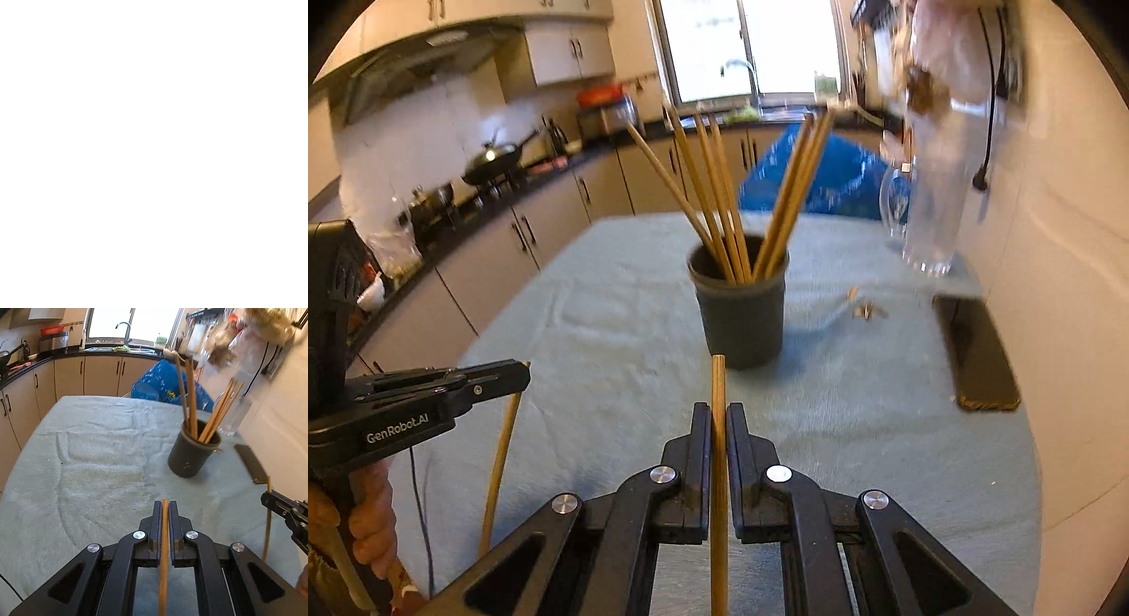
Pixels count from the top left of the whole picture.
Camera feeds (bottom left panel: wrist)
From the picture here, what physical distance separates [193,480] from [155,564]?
0.260 metres

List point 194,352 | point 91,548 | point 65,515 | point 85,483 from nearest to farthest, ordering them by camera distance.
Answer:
1. point 91,548
2. point 65,515
3. point 85,483
4. point 194,352

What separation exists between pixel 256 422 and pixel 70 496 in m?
0.749

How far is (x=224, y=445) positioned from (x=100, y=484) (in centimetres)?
37.8

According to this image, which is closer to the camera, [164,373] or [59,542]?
[59,542]

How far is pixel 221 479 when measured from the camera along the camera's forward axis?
1.082 ft

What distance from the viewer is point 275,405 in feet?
1.430

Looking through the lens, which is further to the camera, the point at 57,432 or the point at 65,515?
the point at 57,432

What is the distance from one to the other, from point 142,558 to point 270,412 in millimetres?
700

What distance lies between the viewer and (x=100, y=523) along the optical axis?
0.208 meters

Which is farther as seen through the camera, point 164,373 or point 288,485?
point 164,373

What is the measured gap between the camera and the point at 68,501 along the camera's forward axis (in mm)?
218

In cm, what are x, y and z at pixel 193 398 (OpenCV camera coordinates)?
(7.3, -12.0, 25.4)

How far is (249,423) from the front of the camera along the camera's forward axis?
0.605 meters

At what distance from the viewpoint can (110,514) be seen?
22.3 centimetres

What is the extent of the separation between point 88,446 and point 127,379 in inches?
48.49

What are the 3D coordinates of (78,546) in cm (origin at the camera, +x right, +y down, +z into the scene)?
(-11.6, 12.3, 17.3)

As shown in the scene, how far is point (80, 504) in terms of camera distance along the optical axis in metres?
0.220

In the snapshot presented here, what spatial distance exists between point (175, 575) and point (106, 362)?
1.522m

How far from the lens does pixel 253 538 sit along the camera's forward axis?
230 mm

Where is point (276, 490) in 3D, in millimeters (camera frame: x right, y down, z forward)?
(480, 108, 432)

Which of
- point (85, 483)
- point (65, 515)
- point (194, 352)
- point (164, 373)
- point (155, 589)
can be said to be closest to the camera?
point (155, 589)

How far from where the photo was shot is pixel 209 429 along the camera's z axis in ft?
0.906
